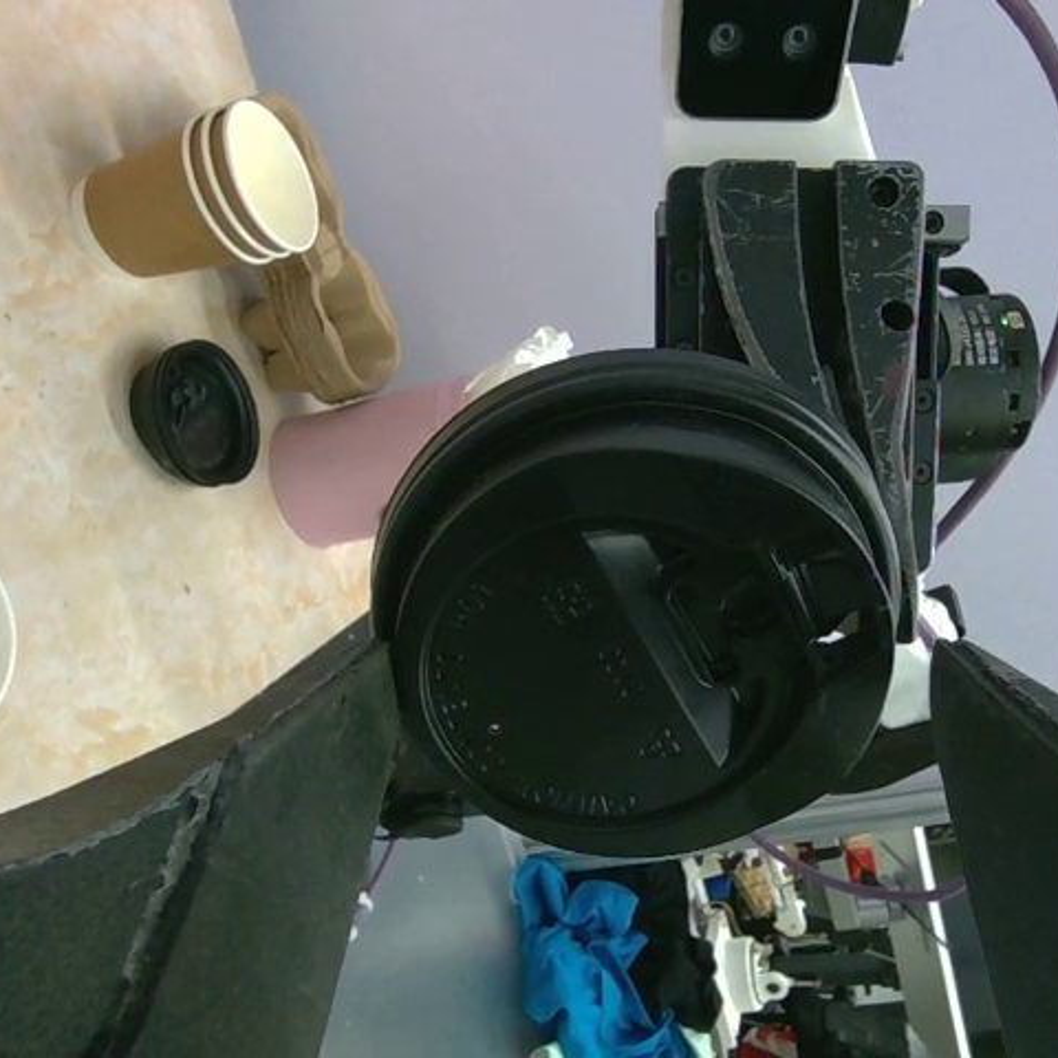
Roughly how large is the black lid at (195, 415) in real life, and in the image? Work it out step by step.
Real size ≈ 8.7 cm
Endpoints: (164, 353), (228, 482)
Size in pixels = √((228 - 164)² + (482 - 353)²) = 144 px
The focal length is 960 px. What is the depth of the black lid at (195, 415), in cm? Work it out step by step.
Distance from the camera = focal length × real size / size in pixels = 960 × 8.7 / 144 = 58.0 cm
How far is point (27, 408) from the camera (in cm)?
50.2
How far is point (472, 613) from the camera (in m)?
0.138
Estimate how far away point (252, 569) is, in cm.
66.2
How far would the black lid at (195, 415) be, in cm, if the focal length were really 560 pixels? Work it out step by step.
Distance from the camera = focal length × real size / size in pixels = 560 × 8.7 / 144 = 33.8 cm
